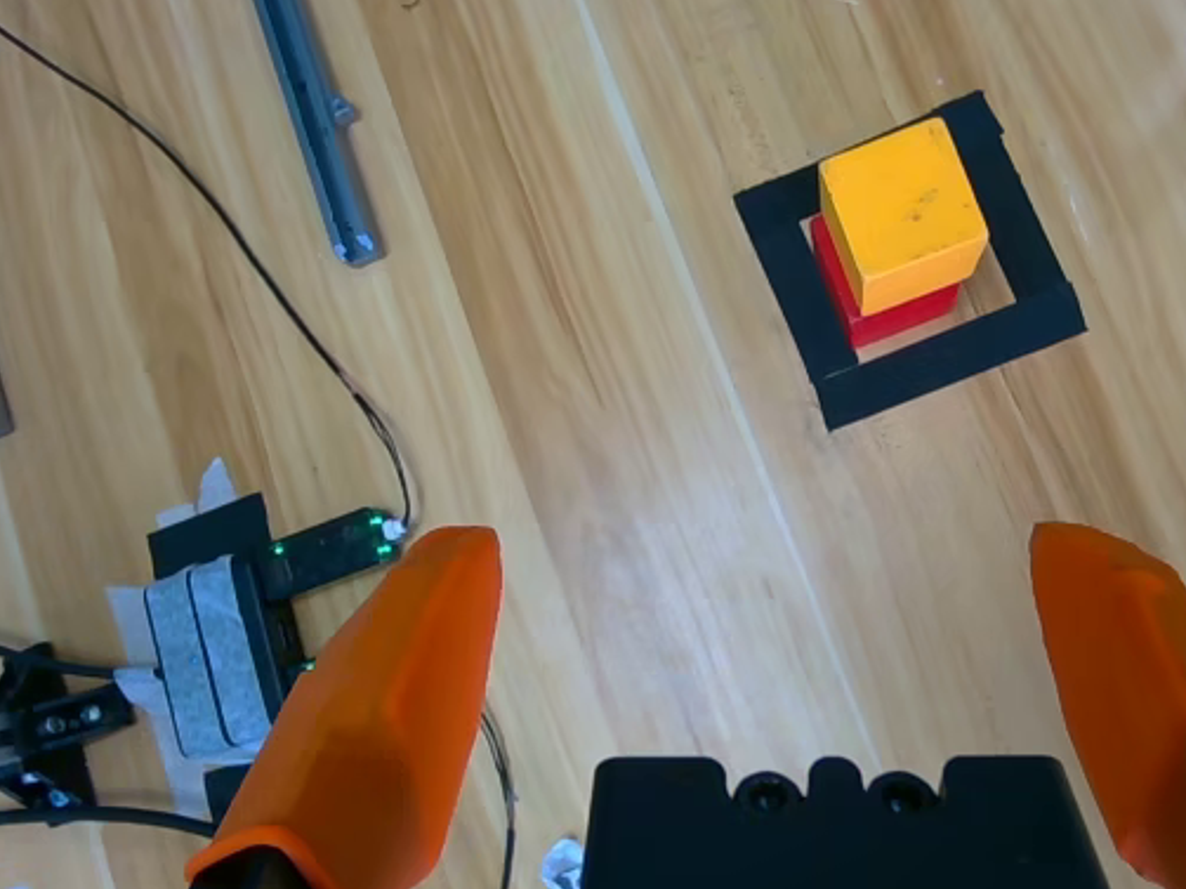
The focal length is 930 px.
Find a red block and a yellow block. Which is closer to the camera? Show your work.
Red block: pixel (864, 331), depth: about 33.9 cm
Yellow block: pixel (901, 208), depth: about 27.3 cm
Comparison: 27.3 < 33.9
Answer: yellow block
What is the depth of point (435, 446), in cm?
37.4
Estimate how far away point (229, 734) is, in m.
0.358
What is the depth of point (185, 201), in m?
0.399
